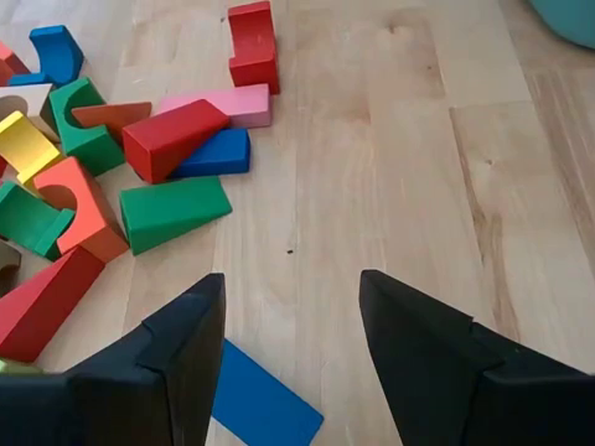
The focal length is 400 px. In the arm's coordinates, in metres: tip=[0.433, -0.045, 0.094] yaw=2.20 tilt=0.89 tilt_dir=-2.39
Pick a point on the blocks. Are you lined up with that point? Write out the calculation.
Blocks: pixel (66, 165)
Spot straight below the gripper: (305, 369)
Gap right in the image: about -0.132 m
Gap up in the image: about 0.114 m
Image right, in the arm's axes = (cos(yaw), sin(yaw)) = (cos(2.20), sin(2.20)) = (-0.589, 0.808)
Image up, in the arm's axes = (-sin(yaw), cos(yaw)) = (-0.808, -0.589)
Move = gap right * image right + gap up * image up = -0.132 * (-0.589, 0.808) + 0.114 * (-0.808, -0.589) = (-0.014, -0.174) m
Target = tip + move = (0.433, -0.045) + (-0.014, -0.174) = (0.419, -0.219) m
Distance to move = sqrt((-0.014)^2 + (-0.174)^2) = 0.175 m
Lined up (within 0.02 m)? 0.175 >= 0.02, so no
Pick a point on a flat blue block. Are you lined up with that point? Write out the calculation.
Flat blue block: pixel (260, 399)
Spot straight below the gripper: (305, 369)
Gap right in the image: about -0.020 m
Gap up in the image: about -0.014 m
Image right, in the arm's axes = (cos(yaw), sin(yaw)) = (cos(2.20), sin(2.20)) = (-0.589, 0.808)
Image up, in the arm's axes = (-sin(yaw), cos(yaw)) = (-0.808, -0.589)
Move = gap right * image right + gap up * image up = -0.020 * (-0.589, 0.808) + (-0.014) * (-0.808, -0.589) = (0.023, -0.008) m
Target = tip + move = (0.433, -0.045) + (0.023, -0.008) = (0.456, -0.053) m
Distance to move = sqrt(0.023^2 + (-0.008)^2) = 0.024 m
Lined up (within 0.02 m)? 0.024 >= 0.02, so no
